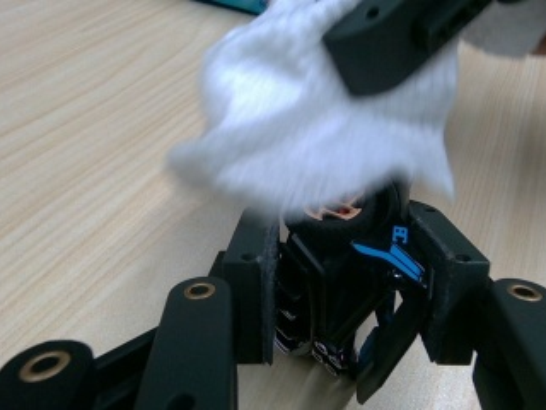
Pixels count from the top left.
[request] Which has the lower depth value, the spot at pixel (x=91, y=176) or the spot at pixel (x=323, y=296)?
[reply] spot at pixel (x=323, y=296)
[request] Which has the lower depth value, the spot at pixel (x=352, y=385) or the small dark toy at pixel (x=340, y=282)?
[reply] small dark toy at pixel (x=340, y=282)
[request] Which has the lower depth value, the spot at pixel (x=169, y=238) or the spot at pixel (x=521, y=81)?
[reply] spot at pixel (x=169, y=238)
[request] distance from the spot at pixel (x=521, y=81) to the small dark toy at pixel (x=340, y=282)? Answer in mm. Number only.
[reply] 251
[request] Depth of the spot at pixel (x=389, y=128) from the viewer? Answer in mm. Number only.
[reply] 90
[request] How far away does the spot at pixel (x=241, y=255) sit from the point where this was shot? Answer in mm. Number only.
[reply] 72
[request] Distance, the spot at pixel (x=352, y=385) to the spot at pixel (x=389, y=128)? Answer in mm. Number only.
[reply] 81
